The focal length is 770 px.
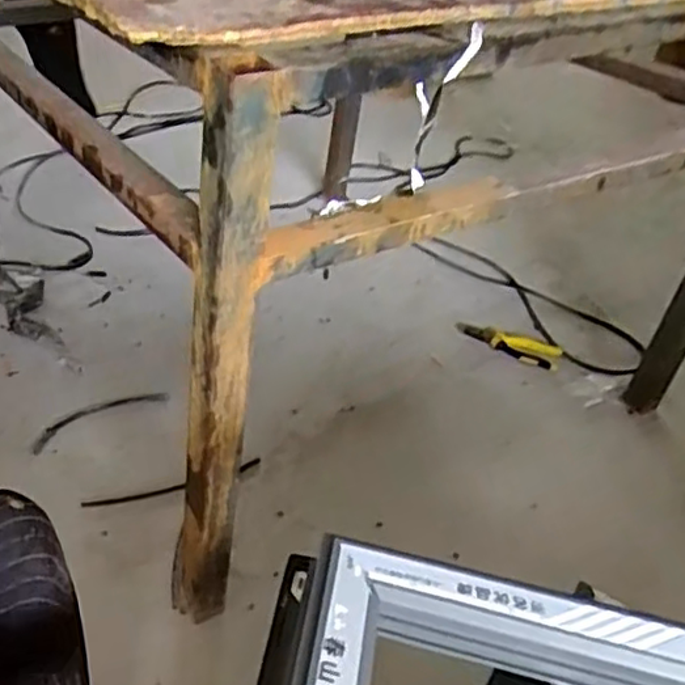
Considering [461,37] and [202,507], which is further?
[202,507]

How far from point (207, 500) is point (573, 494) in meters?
0.69

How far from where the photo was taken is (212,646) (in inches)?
38.99

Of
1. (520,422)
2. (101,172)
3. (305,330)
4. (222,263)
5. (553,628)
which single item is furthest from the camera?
(305,330)

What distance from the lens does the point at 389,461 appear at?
1.33m

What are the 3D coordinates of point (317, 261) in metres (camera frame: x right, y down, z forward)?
(-0.030, -0.078, 0.766)

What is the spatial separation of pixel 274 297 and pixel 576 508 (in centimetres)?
72.7

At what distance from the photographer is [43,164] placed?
1.92m

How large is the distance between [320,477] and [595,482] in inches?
17.54

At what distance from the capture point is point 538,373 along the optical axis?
1.59 meters

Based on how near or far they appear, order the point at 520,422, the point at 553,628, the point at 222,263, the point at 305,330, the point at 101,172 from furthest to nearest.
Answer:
1. the point at 305,330
2. the point at 520,422
3. the point at 101,172
4. the point at 222,263
5. the point at 553,628

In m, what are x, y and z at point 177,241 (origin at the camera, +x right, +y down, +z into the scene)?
(-0.165, -0.099, 0.744)

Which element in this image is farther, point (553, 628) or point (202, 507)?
point (202, 507)

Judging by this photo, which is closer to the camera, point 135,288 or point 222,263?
point 222,263

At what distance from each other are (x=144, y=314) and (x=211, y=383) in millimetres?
837

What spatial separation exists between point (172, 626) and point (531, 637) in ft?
1.96

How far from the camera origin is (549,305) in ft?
5.89

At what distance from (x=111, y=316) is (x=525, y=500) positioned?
0.85 m

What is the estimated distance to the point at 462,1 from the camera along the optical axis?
2.484ft

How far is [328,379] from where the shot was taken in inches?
60.04

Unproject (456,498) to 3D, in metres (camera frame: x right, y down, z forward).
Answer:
(0.173, 0.256, 1.297)

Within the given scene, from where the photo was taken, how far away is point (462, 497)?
4.281 feet

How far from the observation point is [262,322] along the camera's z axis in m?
1.59
